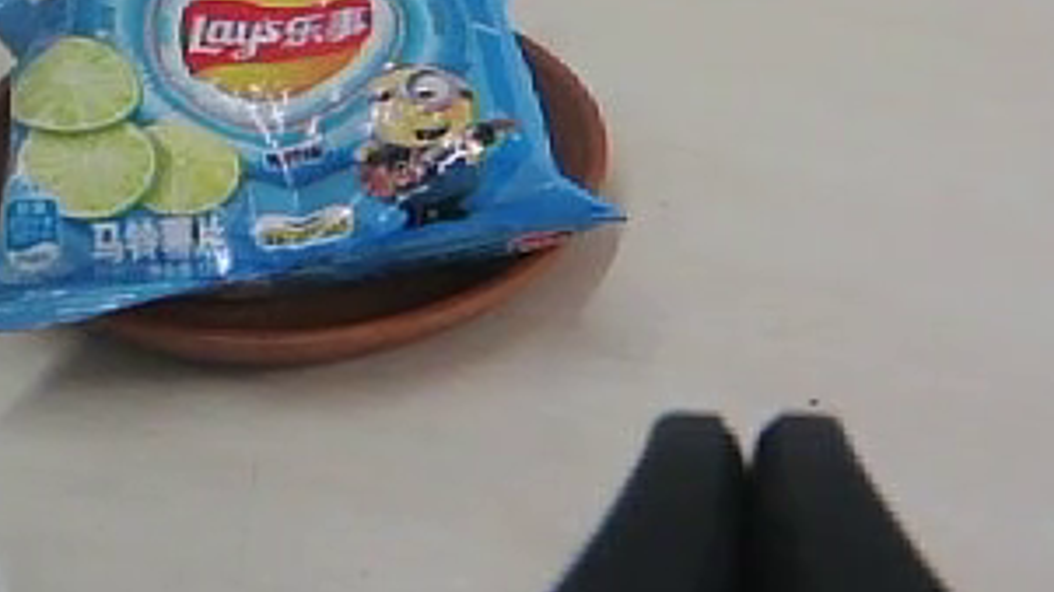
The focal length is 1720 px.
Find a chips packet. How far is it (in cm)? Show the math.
Location: (278, 113)
Edge pixels: (11, 154), (530, 76)
Apparent span = √((530 − 11)² + (154 − 76)²) = 525 px
Actual span ≈ 11.3 cm
Depth = focal length × actual span ÷ apparent span = 1720 × 11.3 ÷ 525 = 37.0 cm
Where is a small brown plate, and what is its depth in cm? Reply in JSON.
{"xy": [327, 324], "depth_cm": 38.1}
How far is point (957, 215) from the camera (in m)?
0.464
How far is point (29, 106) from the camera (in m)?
0.375
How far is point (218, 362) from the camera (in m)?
0.386
